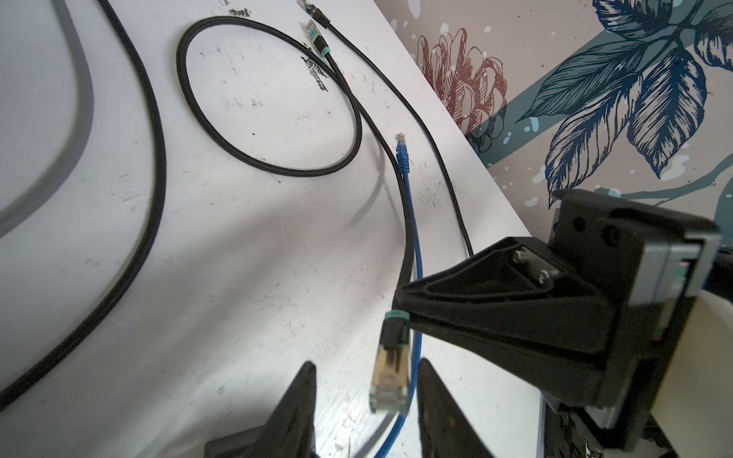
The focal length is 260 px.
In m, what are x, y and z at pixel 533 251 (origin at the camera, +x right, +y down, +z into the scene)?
(0.086, 0.013, 0.132)

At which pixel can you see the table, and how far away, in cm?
(199, 277), 16.4 cm

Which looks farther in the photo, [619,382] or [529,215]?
[529,215]

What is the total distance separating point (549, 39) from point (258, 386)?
61.9 cm

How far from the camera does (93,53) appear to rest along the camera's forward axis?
0.581 feet

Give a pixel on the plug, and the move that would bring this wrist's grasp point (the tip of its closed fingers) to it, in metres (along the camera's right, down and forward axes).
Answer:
[390,381], offset (0.009, -0.004, -0.012)

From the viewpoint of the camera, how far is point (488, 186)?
0.49 m

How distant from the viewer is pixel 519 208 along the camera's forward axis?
59.8cm

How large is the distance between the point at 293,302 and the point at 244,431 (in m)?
0.07

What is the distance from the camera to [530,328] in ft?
0.34

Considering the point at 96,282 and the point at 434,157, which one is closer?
the point at 96,282

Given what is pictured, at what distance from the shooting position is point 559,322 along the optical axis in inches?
3.89

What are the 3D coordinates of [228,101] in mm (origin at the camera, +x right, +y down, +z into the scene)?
(-120, -101, 227)

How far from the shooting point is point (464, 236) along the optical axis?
37.0 cm

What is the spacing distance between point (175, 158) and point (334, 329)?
166 mm

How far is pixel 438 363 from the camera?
0.837 feet

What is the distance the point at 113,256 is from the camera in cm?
14.4

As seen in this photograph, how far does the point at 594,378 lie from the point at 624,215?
0.06 meters

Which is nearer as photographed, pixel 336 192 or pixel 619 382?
pixel 619 382
